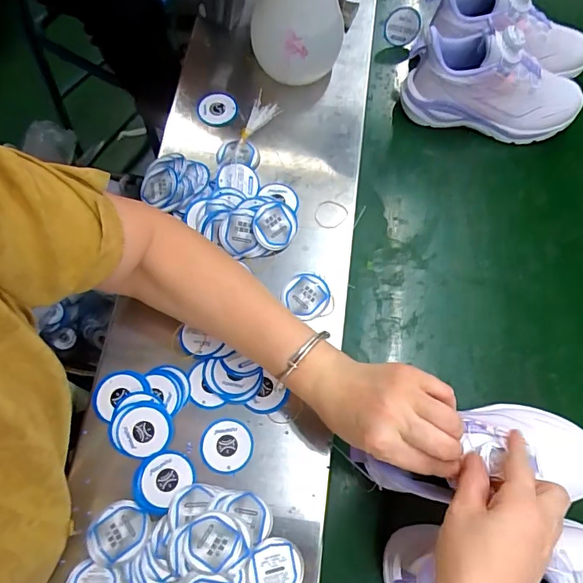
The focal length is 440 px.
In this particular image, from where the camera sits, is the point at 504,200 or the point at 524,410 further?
the point at 504,200

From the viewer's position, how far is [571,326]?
50.5 cm

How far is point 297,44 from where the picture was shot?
500mm

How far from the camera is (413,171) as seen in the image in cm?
55.6

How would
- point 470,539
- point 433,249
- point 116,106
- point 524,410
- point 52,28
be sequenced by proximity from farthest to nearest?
point 116,106, point 52,28, point 433,249, point 524,410, point 470,539

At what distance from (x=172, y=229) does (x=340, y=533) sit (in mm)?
326

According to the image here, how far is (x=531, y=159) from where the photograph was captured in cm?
56.4

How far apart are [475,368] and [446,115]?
0.315 meters

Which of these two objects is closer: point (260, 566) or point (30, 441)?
point (30, 441)

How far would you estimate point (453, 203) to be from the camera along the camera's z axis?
0.542 m

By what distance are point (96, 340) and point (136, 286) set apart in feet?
1.695

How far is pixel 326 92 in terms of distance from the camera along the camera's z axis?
56.6cm

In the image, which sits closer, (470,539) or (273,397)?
(470,539)

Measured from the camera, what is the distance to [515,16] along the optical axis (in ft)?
1.694

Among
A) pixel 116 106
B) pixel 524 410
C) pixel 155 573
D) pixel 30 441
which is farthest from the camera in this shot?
pixel 116 106

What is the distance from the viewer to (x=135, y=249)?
14.30 inches

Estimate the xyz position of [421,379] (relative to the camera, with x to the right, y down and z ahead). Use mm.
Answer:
(98, 66, 334)

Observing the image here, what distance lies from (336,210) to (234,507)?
0.323m

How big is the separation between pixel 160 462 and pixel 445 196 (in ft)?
1.419

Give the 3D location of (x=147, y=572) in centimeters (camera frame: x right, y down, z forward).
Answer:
(-12.1, 23.5, 36.6)

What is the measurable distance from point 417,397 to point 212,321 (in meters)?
0.175

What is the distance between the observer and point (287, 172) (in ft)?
1.723

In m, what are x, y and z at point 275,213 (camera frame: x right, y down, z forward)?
(-0.017, -0.082, 0.472)
